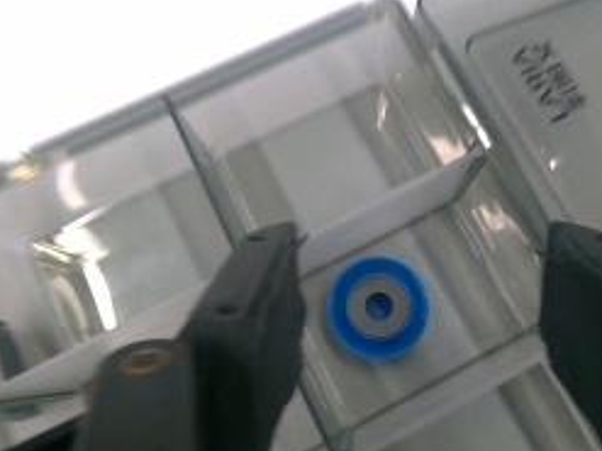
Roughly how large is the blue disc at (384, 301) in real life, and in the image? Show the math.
Actual span ≈ 2.9 cm
Edge pixels: (343, 343), (414, 273)
Span in the image = √((414 - 343)² + (343 - 273)²) = 100 px
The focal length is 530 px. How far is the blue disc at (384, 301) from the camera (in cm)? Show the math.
Distance = focal length × actual span / span in the image = 530 × 2.9 / 100 = 15.4 cm
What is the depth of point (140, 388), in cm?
6.1
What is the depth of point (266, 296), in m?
0.08
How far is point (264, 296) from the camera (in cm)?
7.8
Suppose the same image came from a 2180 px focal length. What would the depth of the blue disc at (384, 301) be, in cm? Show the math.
Distance = focal length × actual span / span in the image = 2180 × 2.9 / 100 = 63.2 cm
